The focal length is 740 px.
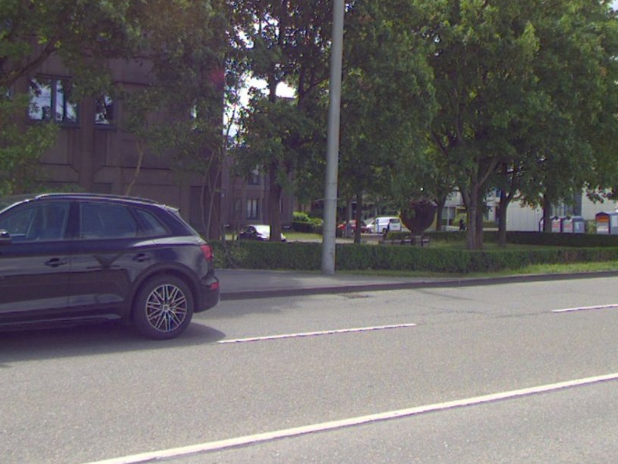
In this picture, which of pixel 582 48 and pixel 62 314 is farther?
pixel 582 48

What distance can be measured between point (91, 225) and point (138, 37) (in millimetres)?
6765

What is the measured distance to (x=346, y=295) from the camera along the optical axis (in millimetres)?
12584

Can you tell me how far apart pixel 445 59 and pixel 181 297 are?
18.7 m

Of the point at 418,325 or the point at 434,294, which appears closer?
the point at 418,325

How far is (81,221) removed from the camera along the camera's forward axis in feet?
31.1

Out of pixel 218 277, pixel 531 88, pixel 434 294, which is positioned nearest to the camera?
pixel 218 277

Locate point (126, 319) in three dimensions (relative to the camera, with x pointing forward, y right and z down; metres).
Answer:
(9.38, -2.35, 1.09)

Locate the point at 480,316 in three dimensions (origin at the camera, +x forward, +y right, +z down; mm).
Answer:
(10500, 2325, 1110)

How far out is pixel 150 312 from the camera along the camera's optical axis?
28.8ft

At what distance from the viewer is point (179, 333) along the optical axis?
859cm

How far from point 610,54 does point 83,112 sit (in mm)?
22782

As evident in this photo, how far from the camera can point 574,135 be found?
30776 mm

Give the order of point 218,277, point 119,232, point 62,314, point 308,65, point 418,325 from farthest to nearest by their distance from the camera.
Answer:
point 308,65, point 418,325, point 218,277, point 119,232, point 62,314

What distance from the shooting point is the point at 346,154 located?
69.4ft

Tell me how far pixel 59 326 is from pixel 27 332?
0.59 metres

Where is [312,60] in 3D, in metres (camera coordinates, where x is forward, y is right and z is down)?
(21.15, 0.06, -4.71)

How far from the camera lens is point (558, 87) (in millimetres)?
25390

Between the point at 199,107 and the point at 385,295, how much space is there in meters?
7.20

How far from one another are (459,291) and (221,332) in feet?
19.9

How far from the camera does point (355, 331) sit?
29.2 feet

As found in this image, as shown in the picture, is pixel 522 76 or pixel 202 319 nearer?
pixel 202 319

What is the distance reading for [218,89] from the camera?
17.0m
